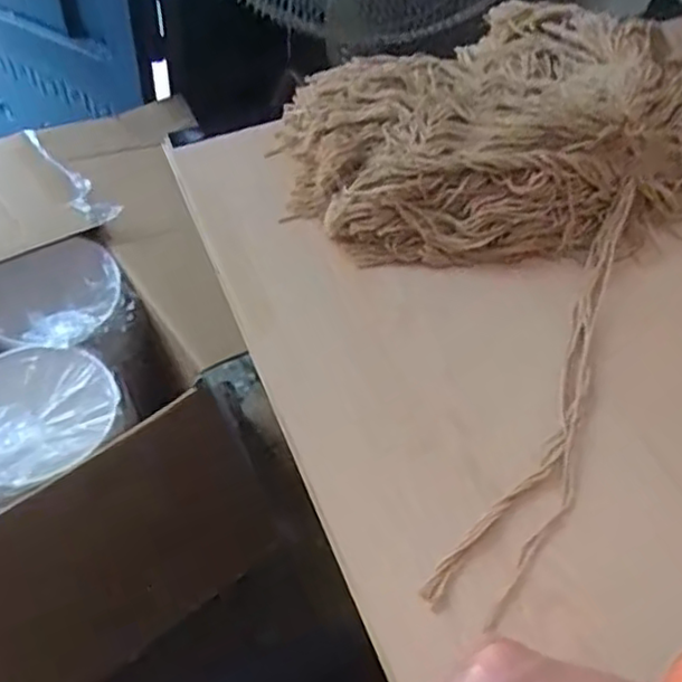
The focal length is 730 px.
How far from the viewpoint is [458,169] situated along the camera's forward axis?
50.3 cm

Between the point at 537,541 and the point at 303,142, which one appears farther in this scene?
the point at 303,142

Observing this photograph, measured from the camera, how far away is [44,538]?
694 millimetres

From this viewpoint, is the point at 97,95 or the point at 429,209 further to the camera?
the point at 97,95

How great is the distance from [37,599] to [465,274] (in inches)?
20.39

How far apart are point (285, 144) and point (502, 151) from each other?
0.578ft

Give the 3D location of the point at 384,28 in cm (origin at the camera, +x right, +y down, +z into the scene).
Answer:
(5.1, -36.8, 86.0)

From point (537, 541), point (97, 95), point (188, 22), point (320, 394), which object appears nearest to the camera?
point (537, 541)

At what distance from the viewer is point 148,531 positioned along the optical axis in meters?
0.747

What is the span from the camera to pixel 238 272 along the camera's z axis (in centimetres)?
51.5

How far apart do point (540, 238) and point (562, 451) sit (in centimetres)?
15.9

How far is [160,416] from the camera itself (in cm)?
74.4

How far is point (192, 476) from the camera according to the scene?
761 mm

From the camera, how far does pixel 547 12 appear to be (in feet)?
1.968

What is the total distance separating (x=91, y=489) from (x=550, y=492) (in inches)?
18.40

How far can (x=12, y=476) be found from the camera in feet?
2.297

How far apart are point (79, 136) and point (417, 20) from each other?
0.501 m

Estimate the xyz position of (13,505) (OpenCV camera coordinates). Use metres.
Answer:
(-0.304, 0.153, 0.677)

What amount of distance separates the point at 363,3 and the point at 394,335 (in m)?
0.521

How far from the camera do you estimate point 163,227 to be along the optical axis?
0.888m

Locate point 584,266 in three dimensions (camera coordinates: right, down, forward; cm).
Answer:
(16.7, -5.2, 51.2)

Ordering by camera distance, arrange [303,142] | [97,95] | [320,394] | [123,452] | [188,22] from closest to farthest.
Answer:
[320,394]
[303,142]
[123,452]
[188,22]
[97,95]

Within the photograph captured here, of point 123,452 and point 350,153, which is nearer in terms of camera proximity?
point 350,153
